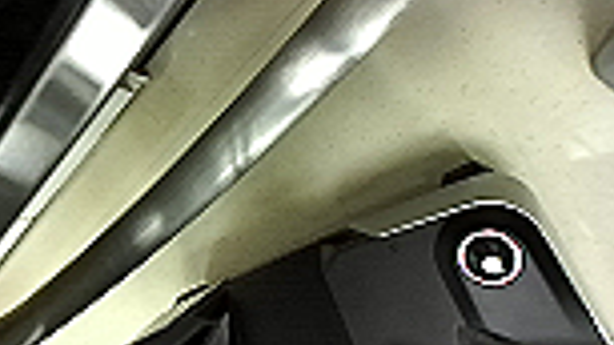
Could you estimate how far point (x=443, y=6) is from the camera, in inches? A rough figure will do. Answer in JSON. -> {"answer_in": 25}
Looking at this photo, is point (x=555, y=186) or point (x=347, y=182) farther from where the picture was taken? Answer in JSON. -> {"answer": "point (x=347, y=182)"}
Distance of point (x=463, y=6) from the lens, in inches? A rough figure will do. Answer in JSON. -> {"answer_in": 25}
What's the difference between how far point (x=162, y=90) is and how far point (x=311, y=146) is from the camera, in inches? A rough figure will do. Answer in JSON. -> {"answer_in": 5}
Does point (x=118, y=118) fall at a range of less than 53 in from the camera? Answer in JSON. -> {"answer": true}
How far would I have to move to get from point (x=555, y=186) to point (x=311, y=146) in a straight line, in inches? A rough figure will do. Answer in JSON. -> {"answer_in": 17}
